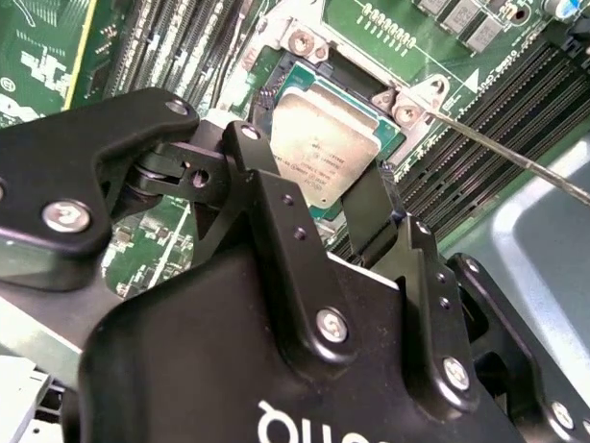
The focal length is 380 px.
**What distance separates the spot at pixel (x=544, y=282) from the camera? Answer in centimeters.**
The spot at pixel (x=544, y=282) sits about 14 cm away.

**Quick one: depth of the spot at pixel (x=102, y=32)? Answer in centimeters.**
Its depth is about 11 cm.

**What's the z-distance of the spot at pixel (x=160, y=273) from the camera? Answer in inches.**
About 8 in.

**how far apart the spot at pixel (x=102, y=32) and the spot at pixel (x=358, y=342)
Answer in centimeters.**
I get 11 cm.

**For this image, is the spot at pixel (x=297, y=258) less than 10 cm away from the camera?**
Yes.

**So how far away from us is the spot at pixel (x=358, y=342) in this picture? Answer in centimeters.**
7 cm, roughly.

